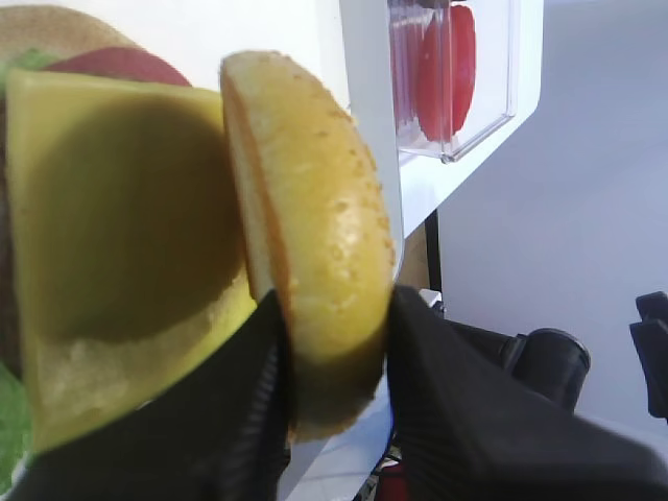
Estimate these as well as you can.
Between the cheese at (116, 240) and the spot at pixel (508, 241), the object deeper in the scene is the spot at pixel (508, 241).
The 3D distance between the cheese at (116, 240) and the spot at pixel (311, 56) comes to 6.3 in.
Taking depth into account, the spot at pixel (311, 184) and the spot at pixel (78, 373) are 3.2 in apart.
